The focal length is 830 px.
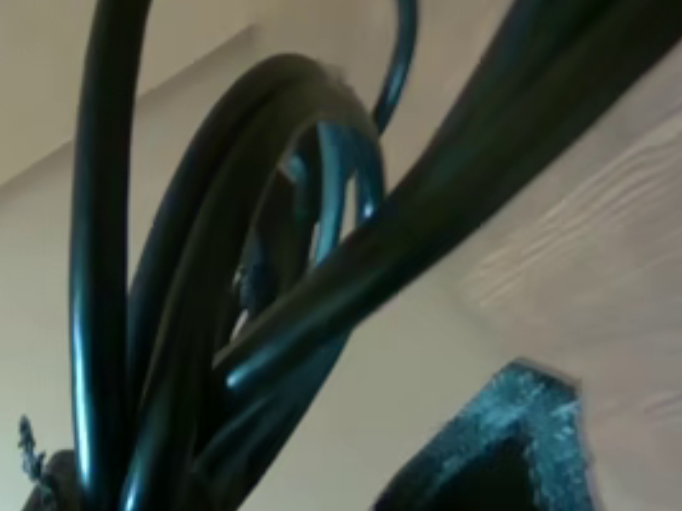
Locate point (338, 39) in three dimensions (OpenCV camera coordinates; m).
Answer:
(-0.004, -0.203, 0.790)

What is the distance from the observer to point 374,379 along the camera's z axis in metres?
0.987

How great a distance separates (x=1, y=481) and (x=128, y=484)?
95.0 centimetres

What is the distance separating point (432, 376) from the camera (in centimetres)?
99.2

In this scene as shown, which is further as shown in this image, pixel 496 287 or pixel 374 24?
pixel 496 287

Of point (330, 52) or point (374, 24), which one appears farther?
point (330, 52)

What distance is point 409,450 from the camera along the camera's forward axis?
973 mm

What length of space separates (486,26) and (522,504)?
1.304 feet

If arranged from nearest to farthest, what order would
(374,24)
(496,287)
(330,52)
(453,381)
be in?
(374,24) → (330,52) → (496,287) → (453,381)

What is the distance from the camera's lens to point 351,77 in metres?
0.833

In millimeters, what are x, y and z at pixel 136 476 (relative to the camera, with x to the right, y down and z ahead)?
(-20, 22, 82)

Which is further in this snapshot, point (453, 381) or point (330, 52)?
point (453, 381)

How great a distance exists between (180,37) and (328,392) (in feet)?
1.426

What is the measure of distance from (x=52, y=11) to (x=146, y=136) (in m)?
0.311

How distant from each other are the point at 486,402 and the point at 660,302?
43.5 centimetres

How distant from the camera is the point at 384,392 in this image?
3.230ft

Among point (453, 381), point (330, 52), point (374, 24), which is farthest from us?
point (453, 381)

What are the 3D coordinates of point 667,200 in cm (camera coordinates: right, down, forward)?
(18.6, -3.4, 54.2)

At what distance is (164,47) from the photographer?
0.892 metres

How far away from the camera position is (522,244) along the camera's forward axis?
0.763m

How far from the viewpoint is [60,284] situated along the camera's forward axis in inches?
38.22

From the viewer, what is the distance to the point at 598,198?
604 millimetres

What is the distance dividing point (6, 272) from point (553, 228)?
629mm
